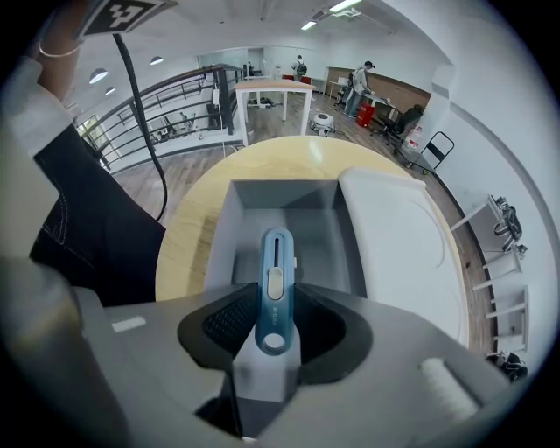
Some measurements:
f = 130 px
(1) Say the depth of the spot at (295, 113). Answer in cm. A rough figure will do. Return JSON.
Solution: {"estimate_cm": 232}
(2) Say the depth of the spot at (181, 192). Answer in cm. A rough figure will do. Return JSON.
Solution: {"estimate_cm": 116}
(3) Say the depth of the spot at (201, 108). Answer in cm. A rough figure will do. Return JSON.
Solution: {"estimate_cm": 128}
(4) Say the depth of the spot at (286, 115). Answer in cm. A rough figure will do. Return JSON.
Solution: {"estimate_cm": 220}
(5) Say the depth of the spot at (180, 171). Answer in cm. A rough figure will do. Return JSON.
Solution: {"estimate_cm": 134}
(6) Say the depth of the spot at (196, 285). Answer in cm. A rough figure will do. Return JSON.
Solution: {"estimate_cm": 14}
